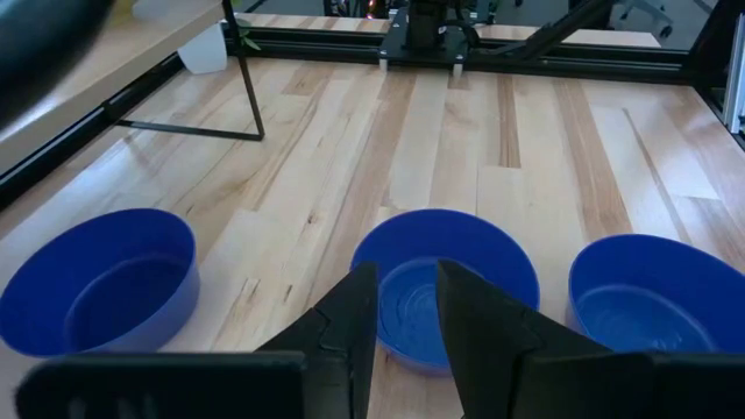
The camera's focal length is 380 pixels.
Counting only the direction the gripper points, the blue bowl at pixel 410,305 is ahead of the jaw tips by 144 mm.
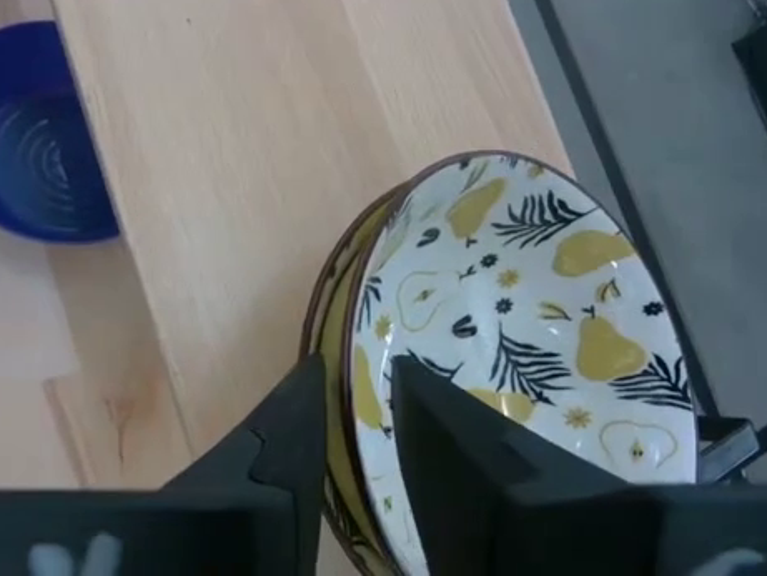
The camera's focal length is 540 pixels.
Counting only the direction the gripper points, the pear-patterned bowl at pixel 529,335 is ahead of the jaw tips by 51 mm.
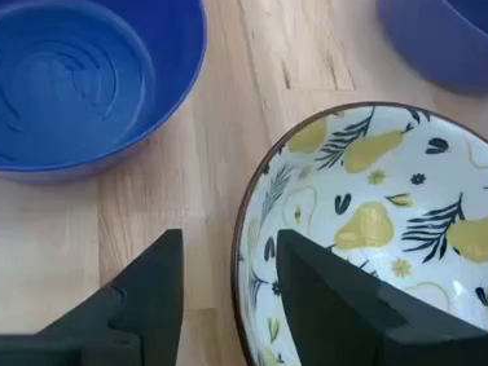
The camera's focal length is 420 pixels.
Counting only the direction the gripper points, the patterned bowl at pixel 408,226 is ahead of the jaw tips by 62 mm.
